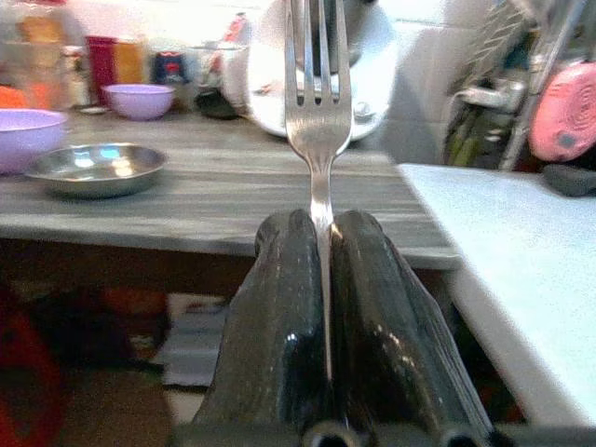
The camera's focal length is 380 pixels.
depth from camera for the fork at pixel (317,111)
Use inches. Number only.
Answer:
4.9
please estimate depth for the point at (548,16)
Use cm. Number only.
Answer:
63.1
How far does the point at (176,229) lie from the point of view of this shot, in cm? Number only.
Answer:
38.3
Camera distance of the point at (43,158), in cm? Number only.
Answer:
46.5
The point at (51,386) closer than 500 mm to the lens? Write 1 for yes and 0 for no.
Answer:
0
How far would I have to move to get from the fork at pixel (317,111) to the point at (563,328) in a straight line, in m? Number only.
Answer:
0.275
